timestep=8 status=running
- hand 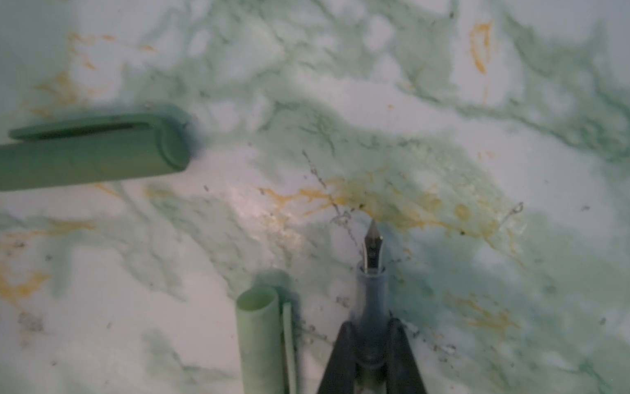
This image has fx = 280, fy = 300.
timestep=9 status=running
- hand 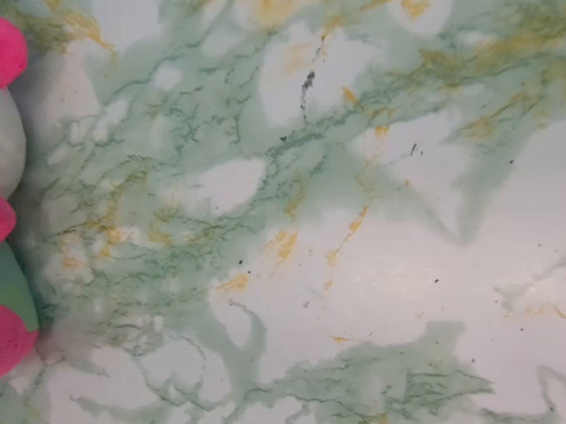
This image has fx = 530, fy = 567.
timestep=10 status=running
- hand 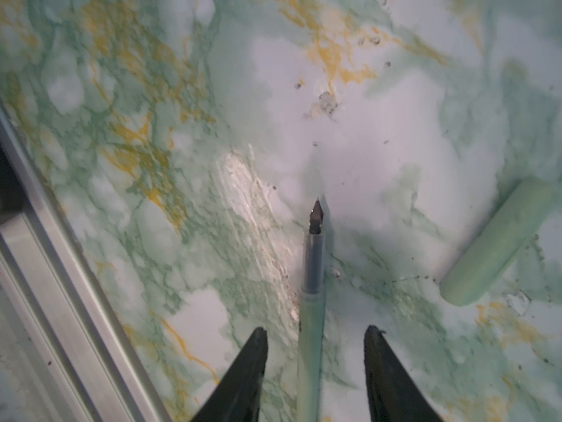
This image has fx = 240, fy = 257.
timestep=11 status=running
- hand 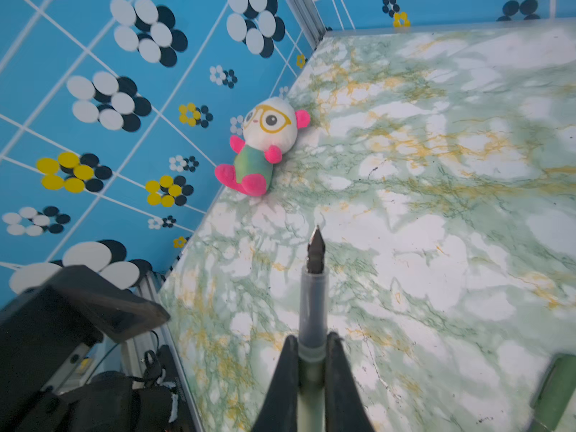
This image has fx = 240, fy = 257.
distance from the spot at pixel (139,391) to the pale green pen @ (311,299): 433mm.
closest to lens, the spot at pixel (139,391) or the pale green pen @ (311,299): The pale green pen @ (311,299).
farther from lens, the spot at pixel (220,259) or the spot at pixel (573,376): The spot at pixel (220,259).
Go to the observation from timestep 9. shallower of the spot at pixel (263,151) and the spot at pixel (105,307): The spot at pixel (263,151).
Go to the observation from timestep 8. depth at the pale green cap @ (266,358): 97mm.
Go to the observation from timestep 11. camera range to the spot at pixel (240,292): 432mm.
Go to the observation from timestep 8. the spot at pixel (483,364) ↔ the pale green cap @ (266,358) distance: 76mm.
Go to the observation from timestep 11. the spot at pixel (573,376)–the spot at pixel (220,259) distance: 484mm.
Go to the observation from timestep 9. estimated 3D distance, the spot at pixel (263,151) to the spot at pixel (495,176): 110mm.
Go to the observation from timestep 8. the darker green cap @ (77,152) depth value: 89mm.
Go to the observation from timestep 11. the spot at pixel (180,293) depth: 536mm.
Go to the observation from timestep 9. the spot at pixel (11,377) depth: 355mm.
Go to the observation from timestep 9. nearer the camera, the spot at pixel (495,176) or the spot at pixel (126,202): The spot at pixel (495,176).
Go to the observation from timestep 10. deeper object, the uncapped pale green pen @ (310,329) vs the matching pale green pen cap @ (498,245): The uncapped pale green pen.
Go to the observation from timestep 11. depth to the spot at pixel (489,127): 280mm.
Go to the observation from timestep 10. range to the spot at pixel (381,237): 106mm.
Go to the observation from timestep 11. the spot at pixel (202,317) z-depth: 469mm.
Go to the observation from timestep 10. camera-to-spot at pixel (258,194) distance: 119mm.
